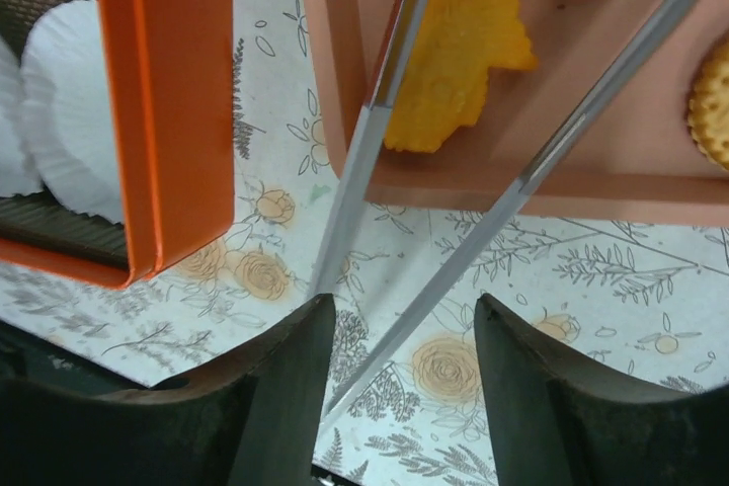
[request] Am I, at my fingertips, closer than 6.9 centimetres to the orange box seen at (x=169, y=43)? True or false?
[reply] false
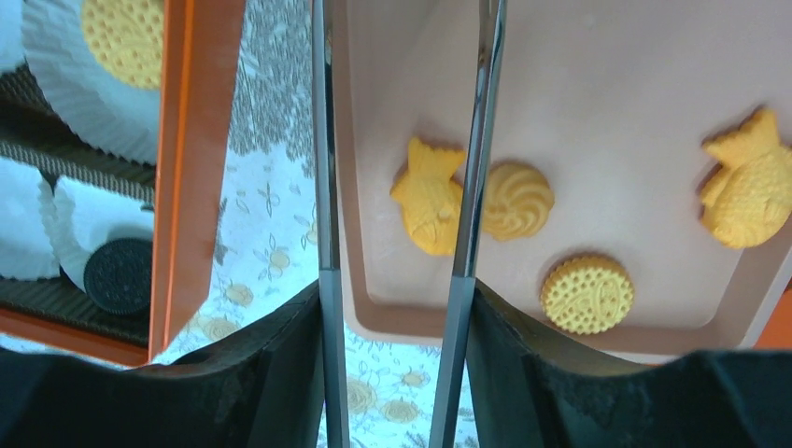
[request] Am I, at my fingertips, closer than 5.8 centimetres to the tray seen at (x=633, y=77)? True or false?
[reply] false
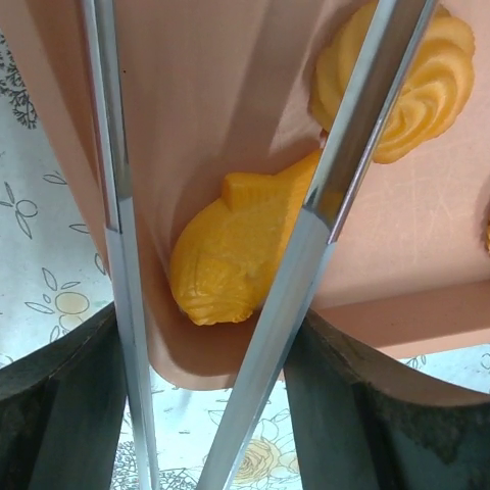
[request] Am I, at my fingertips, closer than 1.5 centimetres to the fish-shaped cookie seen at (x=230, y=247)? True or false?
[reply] false
